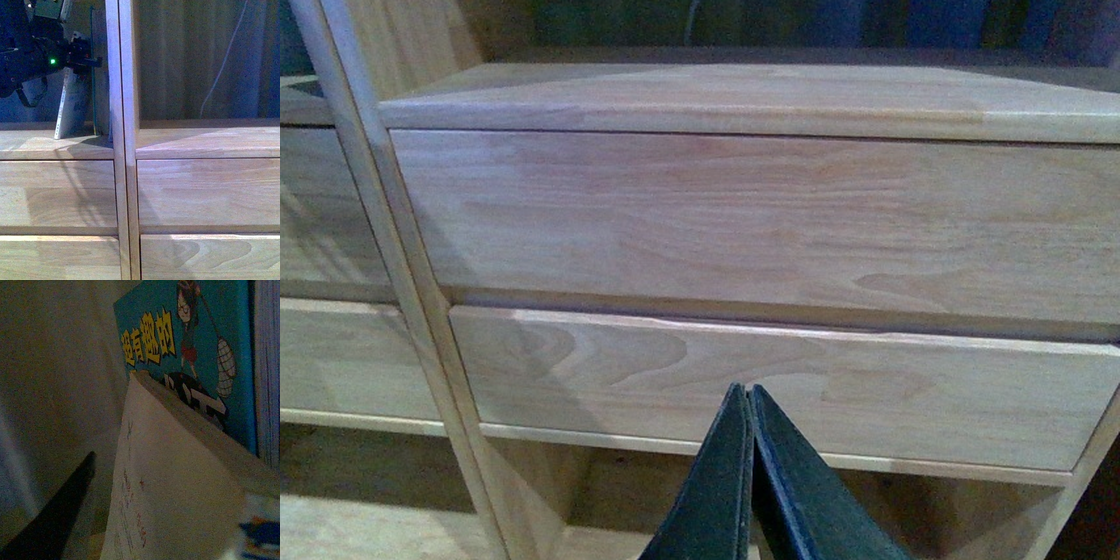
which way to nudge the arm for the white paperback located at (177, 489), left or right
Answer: right
